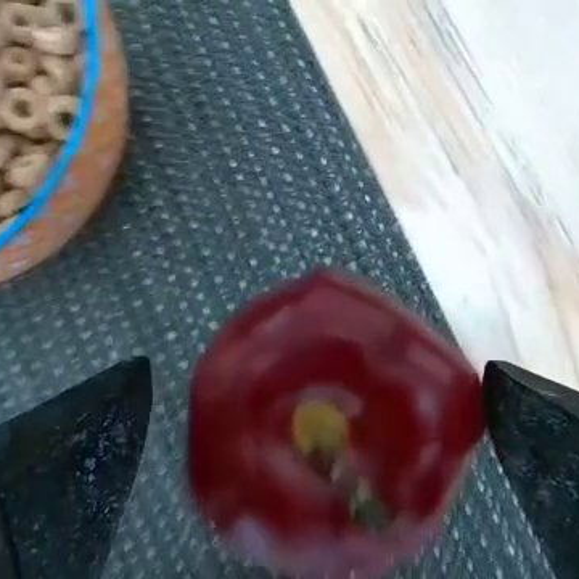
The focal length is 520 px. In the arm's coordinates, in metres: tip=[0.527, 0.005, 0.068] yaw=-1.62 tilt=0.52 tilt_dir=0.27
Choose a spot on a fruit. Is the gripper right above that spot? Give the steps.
Fruit: pixel (330, 422)
Going straight down, the gripper lands at: (320, 381)
Offset right in the picture ≈ 0.003 m
Offset up in the picture ≈ -0.007 m
Picture right, in the arm's axes = (cos(yaw), sin(yaw)) = (cos(-1.62), sin(-1.62)) = (-0.049, -0.999)
Picture up, in the arm's axes = (-sin(yaw), cos(yaw)) = (0.999, -0.049)
Move = offset right · picture right + offset up · picture up = 0.003 · (-0.049, -0.999) + (-0.007) · (0.999, -0.049) = (-0.007, -0.003) m
New position = tip + move = (0.527, 0.005) + (-0.007, -0.003) = (0.520, 0.002) m
Length of the move = √((-0.007)² + (-0.003)²) = 0.008 m
Lined up (within 0.02 m)? 0.008 < 0.02, so yes
